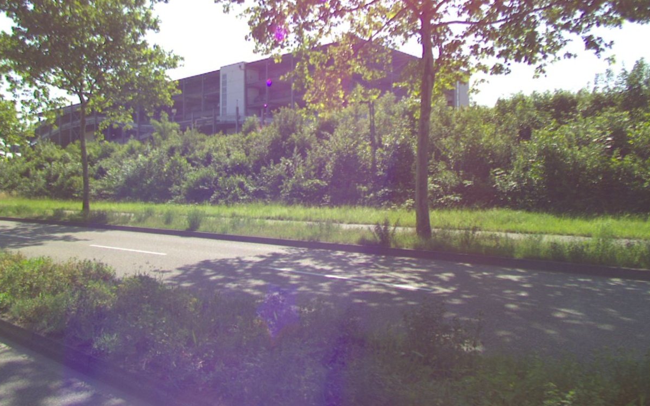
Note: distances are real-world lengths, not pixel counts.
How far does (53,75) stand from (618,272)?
21.9 metres

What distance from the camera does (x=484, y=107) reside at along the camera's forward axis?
31.9 metres

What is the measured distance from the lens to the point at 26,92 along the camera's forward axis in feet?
75.6

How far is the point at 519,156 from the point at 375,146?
8520 millimetres

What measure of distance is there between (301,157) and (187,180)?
339 inches

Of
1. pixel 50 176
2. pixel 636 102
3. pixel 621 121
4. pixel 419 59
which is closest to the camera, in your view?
pixel 419 59

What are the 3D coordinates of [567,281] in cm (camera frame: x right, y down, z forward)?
(354, 112, 871)

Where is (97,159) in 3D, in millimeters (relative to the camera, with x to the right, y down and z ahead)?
(-24047, -4395, 54052)

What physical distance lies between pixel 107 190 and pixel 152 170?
16.8 ft

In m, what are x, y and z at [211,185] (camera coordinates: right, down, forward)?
(-7.27, -1.03, 33.68)

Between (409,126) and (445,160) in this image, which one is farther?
(409,126)

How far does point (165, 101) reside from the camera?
23.3m

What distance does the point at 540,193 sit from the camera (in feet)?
72.0

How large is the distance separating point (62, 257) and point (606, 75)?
24.6 m

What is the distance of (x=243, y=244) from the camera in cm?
1347

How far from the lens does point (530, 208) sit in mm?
21461

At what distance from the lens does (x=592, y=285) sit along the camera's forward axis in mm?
8340

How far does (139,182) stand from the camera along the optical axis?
129 ft

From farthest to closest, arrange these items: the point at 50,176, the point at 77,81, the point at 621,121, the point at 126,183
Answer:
the point at 50,176
the point at 126,183
the point at 621,121
the point at 77,81

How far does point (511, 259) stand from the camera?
1024cm

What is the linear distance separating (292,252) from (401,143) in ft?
56.1

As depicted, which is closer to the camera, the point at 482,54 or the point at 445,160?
the point at 482,54
